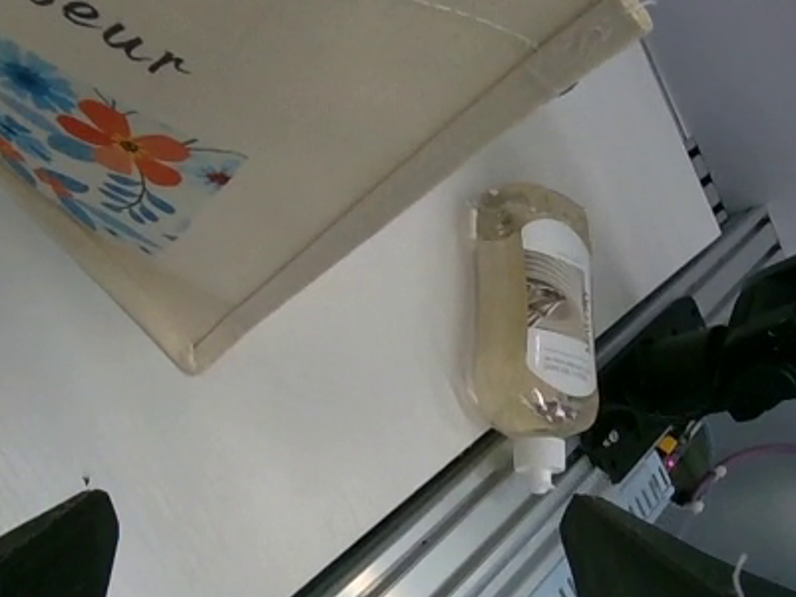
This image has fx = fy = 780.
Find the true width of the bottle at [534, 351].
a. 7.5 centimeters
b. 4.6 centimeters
a

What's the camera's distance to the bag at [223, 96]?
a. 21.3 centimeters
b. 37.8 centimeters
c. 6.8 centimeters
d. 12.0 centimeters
a

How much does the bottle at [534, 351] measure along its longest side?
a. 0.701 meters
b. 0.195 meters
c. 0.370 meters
b

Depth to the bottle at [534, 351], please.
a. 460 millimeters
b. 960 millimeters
a

